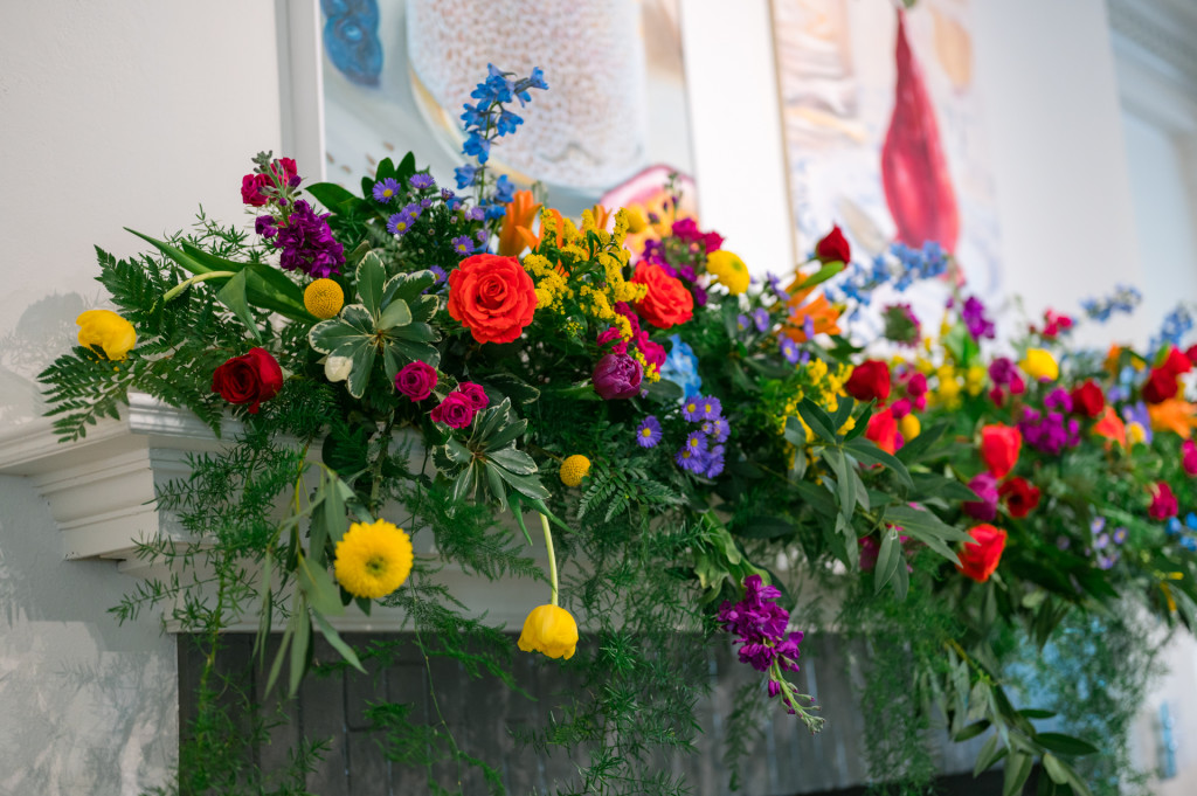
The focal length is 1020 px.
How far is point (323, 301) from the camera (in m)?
0.930
